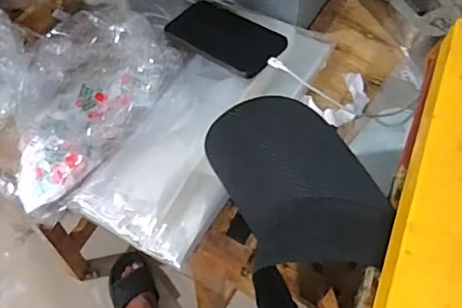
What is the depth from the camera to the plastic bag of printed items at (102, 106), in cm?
65.4
